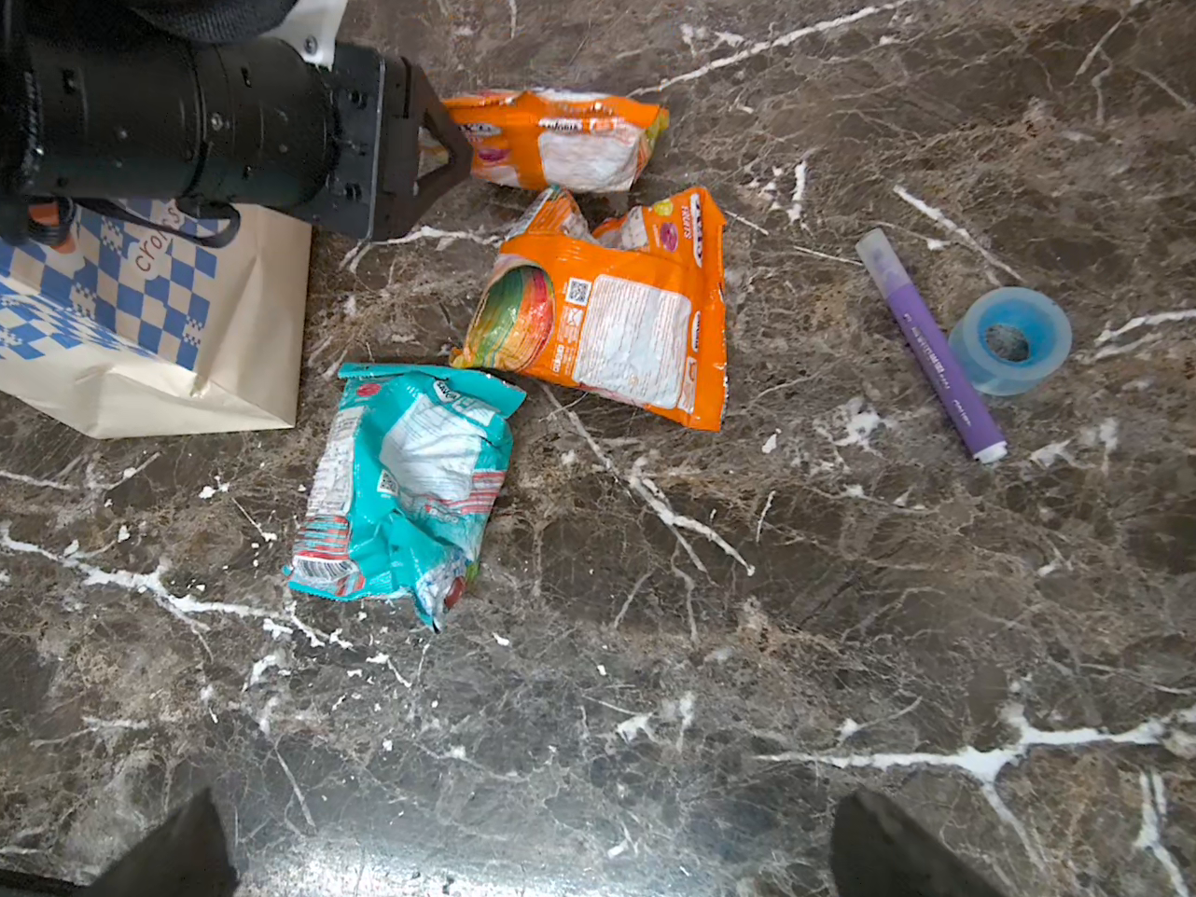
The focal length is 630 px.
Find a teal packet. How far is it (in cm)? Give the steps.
Location: (407, 489)
Endpoints: (376, 597), (438, 367)
Size in the image = √((438 - 376)² + (597 - 367)²) = 238 px
Physical size ≈ 12.7 cm
Depth = focal length × physical size / size in the image = 630 × 12.7 / 238 = 33.6 cm
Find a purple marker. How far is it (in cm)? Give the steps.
Location: (929, 354)
Endpoints: (863, 236), (995, 460)
Size in the image = √((995 - 863)² + (460 - 236)²) = 260 px
Physical size ≈ 13.3 cm
Depth = focal length × physical size / size in the image = 630 × 13.3 / 260 = 32.2 cm
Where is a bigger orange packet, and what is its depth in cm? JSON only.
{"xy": [609, 324], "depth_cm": 33.6}
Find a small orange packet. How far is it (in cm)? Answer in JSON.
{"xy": [551, 149], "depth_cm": 35.9}
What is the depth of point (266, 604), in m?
0.38
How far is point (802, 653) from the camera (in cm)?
31.9
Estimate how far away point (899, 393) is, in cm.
34.1
